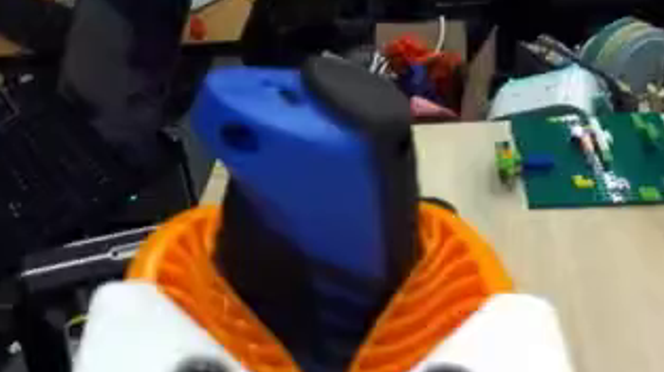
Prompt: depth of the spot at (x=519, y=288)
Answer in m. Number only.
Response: 0.67

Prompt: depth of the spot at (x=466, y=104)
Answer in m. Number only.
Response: 1.11

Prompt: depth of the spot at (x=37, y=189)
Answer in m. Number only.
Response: 0.86

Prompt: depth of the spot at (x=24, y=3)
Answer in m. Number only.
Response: 1.62

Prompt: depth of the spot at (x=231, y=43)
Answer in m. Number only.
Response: 1.41

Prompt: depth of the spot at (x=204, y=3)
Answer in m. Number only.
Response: 1.54

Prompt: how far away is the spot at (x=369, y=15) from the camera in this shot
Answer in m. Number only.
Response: 2.90

